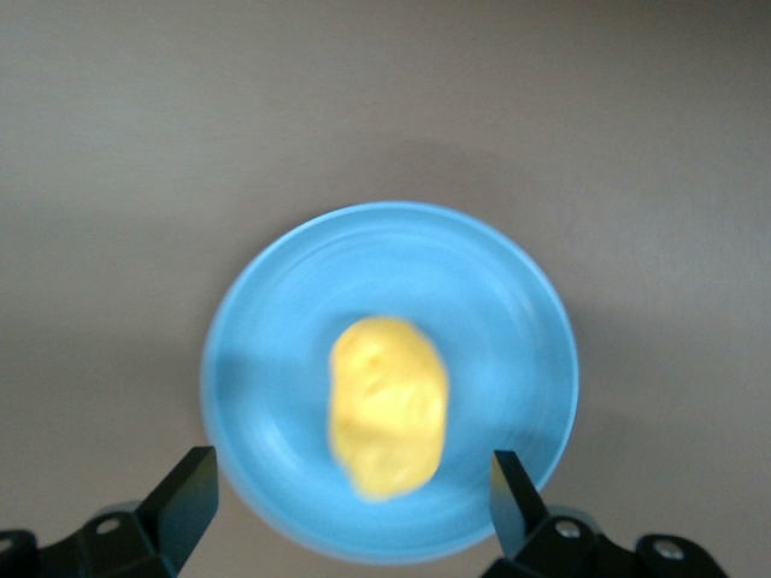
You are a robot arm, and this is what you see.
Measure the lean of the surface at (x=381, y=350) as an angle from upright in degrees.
56 deg.
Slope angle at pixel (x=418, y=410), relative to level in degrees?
19 deg.
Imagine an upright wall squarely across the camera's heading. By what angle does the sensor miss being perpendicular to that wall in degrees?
5 deg.
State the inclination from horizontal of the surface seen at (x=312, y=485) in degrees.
10 deg.
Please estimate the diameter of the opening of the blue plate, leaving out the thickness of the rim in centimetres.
18.9 cm.
